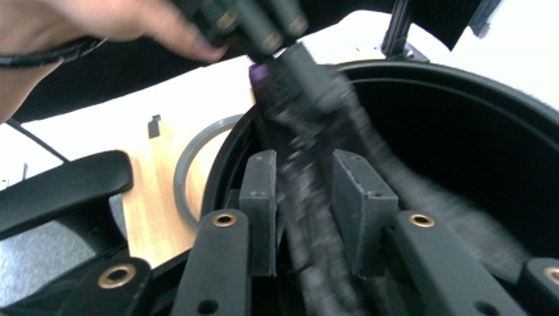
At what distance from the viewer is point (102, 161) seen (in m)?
0.485

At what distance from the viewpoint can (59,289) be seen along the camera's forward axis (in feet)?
1.340

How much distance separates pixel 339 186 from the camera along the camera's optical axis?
98 millimetres

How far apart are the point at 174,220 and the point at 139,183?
0.338 ft

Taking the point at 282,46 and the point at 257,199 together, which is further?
the point at 282,46

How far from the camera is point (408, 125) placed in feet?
0.844

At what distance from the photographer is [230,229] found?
0.067 meters

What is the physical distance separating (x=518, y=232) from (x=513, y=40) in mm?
1918

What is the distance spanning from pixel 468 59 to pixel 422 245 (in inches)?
74.37

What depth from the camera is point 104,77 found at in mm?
1111

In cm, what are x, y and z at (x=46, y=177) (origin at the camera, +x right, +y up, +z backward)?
(-38.5, -3.2, -47.2)

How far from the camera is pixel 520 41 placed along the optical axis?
1.578 m

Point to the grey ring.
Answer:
(187, 163)

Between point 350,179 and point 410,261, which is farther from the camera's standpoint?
point 350,179

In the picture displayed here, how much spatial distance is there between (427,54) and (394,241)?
5.939 feet

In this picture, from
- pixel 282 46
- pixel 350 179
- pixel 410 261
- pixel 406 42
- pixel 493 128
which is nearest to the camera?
pixel 410 261

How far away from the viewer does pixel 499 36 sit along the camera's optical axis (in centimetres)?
165.3

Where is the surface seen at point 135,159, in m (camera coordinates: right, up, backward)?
(-0.262, -0.004, -0.522)

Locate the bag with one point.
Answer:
(310,217)
